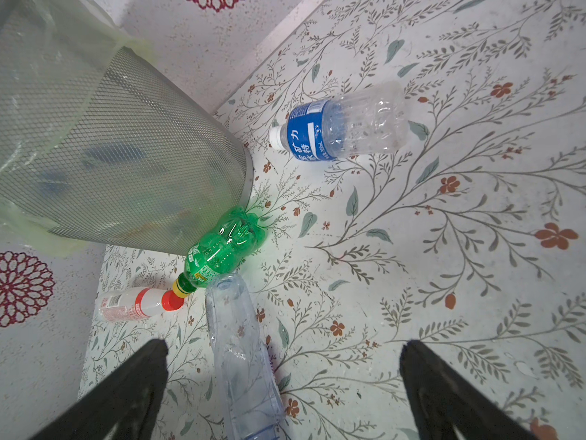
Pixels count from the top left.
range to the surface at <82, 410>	6 centimetres
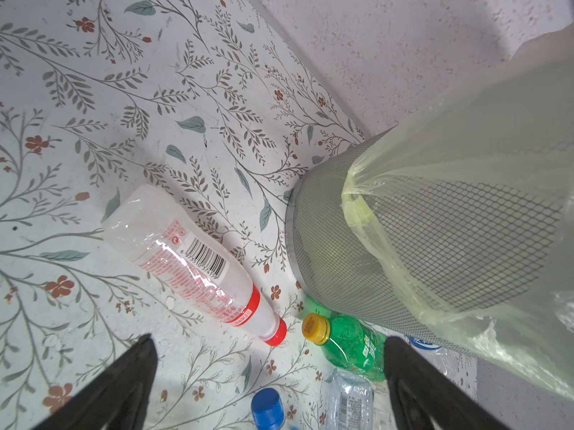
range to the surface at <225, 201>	27 centimetres
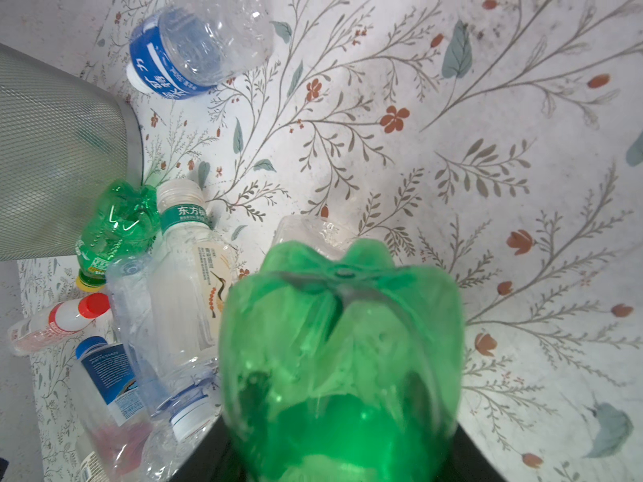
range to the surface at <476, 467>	6 centimetres
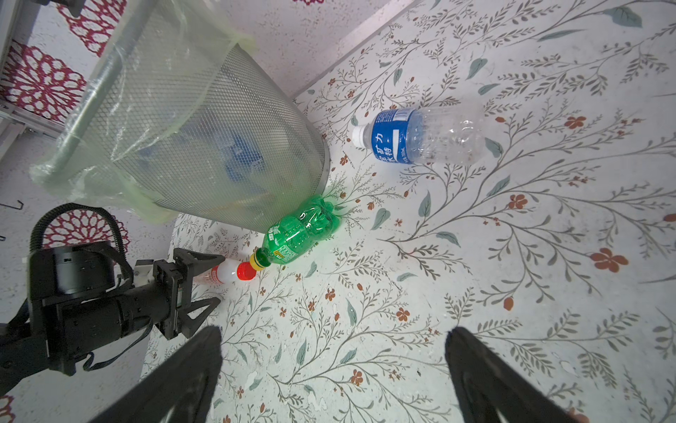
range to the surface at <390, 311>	28 centimetres
